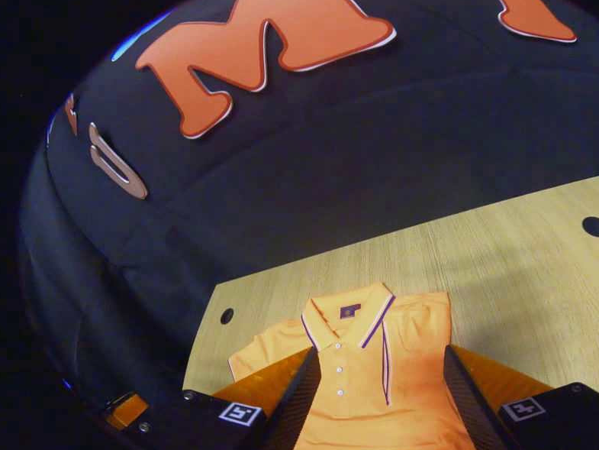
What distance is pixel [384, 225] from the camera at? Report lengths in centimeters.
45.4 cm

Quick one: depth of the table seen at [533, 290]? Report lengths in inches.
7.9 in

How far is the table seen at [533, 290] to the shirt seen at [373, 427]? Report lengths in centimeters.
29.9 cm

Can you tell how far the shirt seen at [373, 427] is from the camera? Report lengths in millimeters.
190 mm

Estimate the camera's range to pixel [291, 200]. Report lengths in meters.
0.443 m

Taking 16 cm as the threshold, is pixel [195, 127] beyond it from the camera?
Yep

